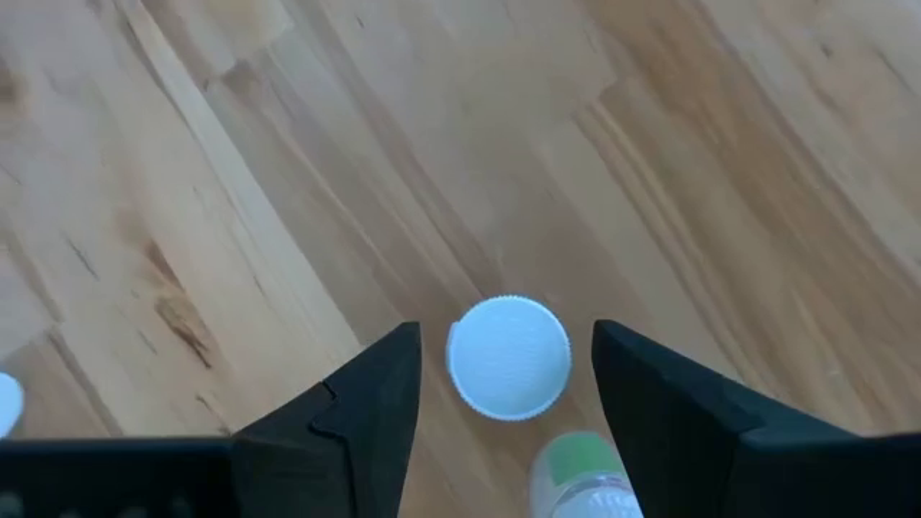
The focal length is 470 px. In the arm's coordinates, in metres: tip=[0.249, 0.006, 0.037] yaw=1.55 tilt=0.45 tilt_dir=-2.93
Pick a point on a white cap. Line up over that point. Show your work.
White cap: at (10, 390)
Going straight down, the gripper lands at: (516, 326)
Error right in the picture: about -0.182 m
Error up in the picture: about -0.025 m
Picture right, in the arm's axes = (cos(yaw), sin(yaw)) = (cos(1.55), sin(1.55)) = (0.021, 1.000)
Picture up, in the arm's axes = (-sin(yaw), cos(yaw)) = (-1.000, 0.021)
Move = error right * picture right + error up * picture up = -0.182 * (0.021, 1.000) + (-0.025) * (-1.000, 0.021) = (0.021, -0.183) m
New position = tip + move = (0.249, 0.006) + (0.021, -0.183) = (0.270, -0.177) m
Length of the move = sqrt(0.021^2 + (-0.183)^2) = 0.184 m
Lined up already (within 0.02 m)? 0.184 >= 0.02, so no
